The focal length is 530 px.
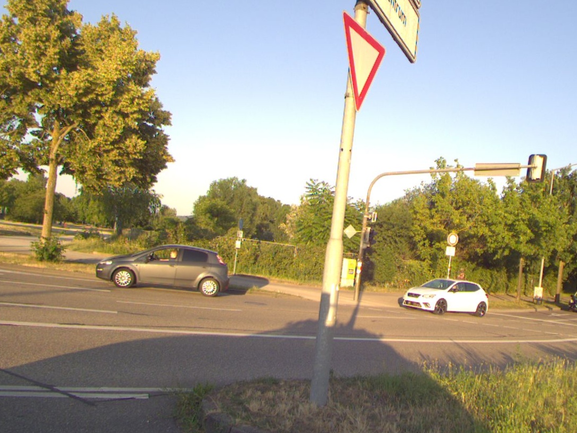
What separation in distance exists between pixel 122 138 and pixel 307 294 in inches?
365

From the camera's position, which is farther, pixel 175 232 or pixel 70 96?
pixel 175 232

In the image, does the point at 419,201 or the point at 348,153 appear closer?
the point at 348,153

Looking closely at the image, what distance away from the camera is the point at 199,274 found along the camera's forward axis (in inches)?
660

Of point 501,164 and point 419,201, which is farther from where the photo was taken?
point 419,201

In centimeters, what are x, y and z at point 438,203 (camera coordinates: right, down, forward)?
(924, -79, 3158)

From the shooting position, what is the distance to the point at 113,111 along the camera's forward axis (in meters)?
20.1

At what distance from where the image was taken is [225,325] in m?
11.0

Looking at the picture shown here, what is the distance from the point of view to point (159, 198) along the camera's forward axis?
174ft

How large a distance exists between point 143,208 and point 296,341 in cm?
4329

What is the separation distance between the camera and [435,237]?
3306 cm

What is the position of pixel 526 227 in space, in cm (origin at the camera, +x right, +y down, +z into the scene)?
(1492, 60, 3161)

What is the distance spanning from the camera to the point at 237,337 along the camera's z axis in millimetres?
9351

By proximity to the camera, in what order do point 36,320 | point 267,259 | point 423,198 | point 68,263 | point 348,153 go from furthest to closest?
point 423,198 > point 267,259 > point 68,263 > point 36,320 > point 348,153

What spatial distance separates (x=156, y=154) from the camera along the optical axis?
23.2 m

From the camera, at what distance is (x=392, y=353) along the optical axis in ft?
30.3

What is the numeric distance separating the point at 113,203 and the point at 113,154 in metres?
31.2

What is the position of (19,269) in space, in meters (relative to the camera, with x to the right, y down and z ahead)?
(-9.01, 1.77, 18.95)

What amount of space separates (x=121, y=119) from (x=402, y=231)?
59.9 ft

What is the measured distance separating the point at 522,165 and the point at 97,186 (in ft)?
52.5

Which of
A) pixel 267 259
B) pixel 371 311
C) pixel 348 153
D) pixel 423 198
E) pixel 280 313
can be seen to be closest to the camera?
pixel 348 153

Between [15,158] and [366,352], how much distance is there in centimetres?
1707

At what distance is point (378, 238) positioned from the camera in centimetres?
3232
